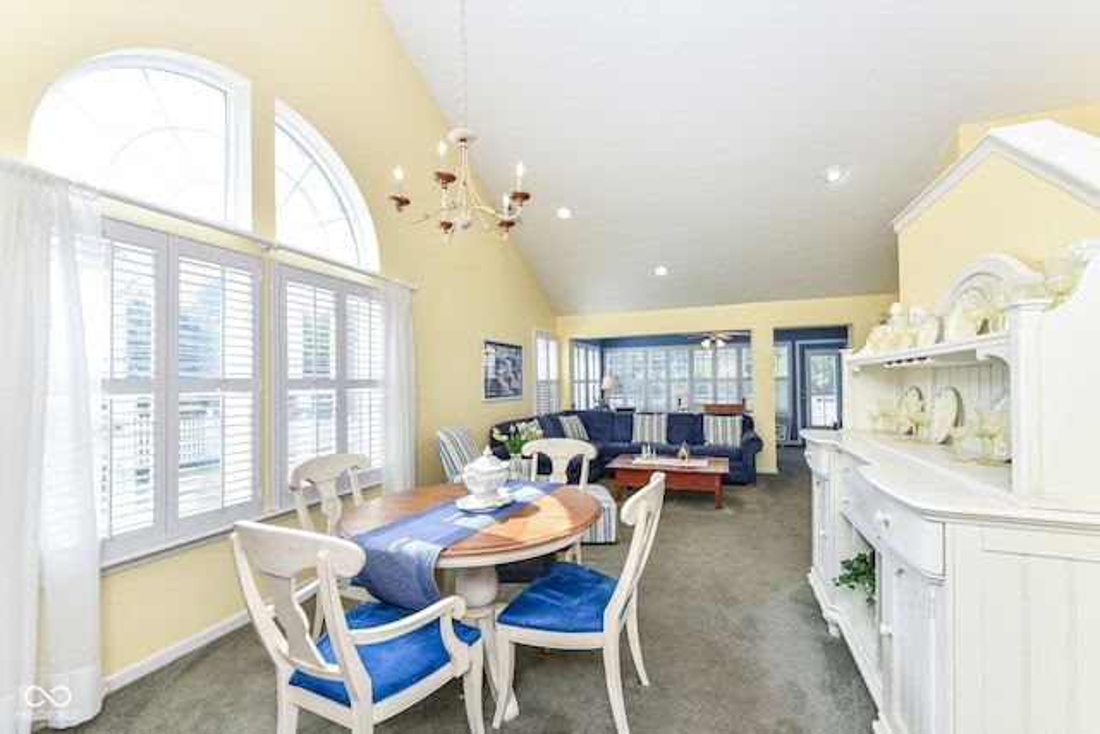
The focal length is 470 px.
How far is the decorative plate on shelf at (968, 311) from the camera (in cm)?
193.4
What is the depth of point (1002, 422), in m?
1.635
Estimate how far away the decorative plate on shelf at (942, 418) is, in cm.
221.3
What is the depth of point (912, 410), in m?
2.489
